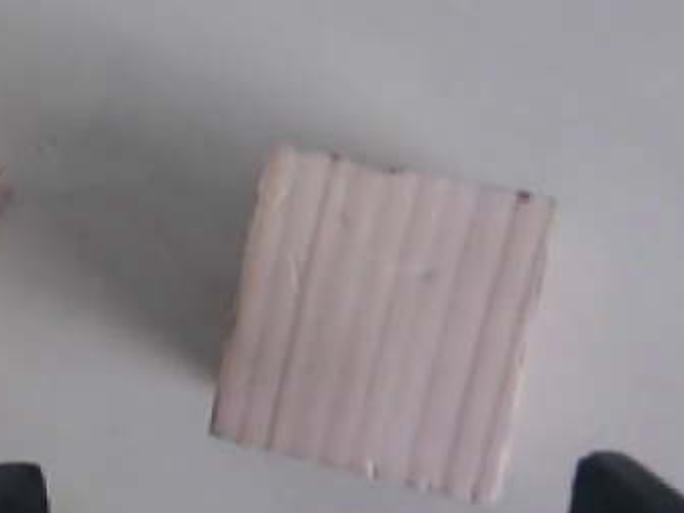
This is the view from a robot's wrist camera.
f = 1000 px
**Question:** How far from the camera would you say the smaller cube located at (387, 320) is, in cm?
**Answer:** About 16.2 cm.

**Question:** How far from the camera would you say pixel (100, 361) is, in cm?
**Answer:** About 22.1 cm.

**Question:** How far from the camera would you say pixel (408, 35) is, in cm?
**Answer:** About 21.7 cm.

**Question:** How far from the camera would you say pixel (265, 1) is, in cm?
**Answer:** About 22.2 cm.

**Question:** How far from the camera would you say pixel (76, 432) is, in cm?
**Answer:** About 22.0 cm.

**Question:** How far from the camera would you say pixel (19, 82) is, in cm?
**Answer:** About 22.8 cm.

